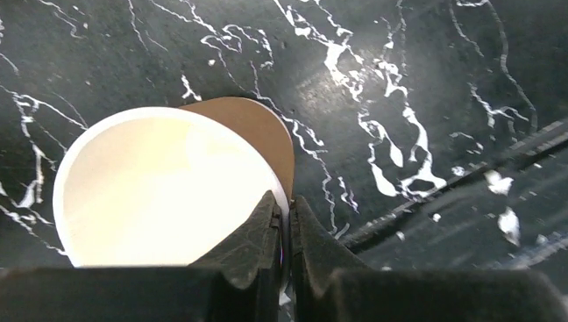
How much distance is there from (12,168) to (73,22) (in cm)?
9.4

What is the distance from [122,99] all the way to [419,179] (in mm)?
182

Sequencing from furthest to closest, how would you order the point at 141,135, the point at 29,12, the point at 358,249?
the point at 358,249 → the point at 29,12 → the point at 141,135

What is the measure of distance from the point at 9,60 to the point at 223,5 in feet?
0.384

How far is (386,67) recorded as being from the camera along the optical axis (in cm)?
21.0

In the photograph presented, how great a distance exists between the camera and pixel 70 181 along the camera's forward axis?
0.457 ft

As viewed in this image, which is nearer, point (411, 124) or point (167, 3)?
point (167, 3)

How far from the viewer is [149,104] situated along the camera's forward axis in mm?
212

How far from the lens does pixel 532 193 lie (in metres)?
0.247

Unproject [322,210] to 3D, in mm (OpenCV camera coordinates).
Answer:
(24, 31, 241)

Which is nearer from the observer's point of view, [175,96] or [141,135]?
[141,135]

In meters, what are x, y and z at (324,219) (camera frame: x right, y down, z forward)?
(0.026, 0.038, 0.244)

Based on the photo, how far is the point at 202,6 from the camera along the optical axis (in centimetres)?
19.4

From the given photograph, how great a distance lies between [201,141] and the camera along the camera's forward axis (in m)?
0.186

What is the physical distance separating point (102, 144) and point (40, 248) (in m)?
0.151

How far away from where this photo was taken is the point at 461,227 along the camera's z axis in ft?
0.835

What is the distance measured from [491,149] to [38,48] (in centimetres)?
26.5

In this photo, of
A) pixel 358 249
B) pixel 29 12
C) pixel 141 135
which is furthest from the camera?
pixel 358 249

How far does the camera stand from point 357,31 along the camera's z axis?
203mm

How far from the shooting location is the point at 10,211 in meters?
0.231

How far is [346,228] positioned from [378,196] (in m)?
0.029

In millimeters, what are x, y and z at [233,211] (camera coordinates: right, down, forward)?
(-25, 25, 187)

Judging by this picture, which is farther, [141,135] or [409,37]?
[409,37]
